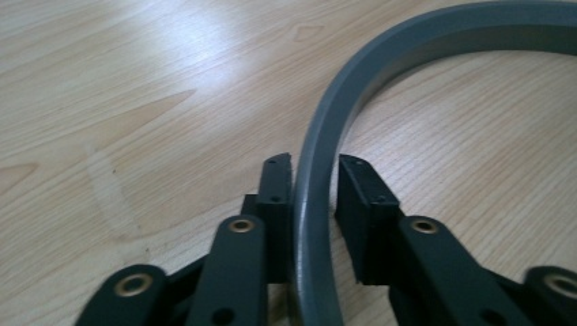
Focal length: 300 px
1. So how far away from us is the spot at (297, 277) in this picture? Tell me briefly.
It's about 3.0 inches away.
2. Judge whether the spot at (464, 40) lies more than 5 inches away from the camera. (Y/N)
Y
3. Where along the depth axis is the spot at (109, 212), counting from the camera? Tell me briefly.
Looks like 4.3 inches.
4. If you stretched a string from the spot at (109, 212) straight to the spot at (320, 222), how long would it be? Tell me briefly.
My estimate is 3.2 inches.
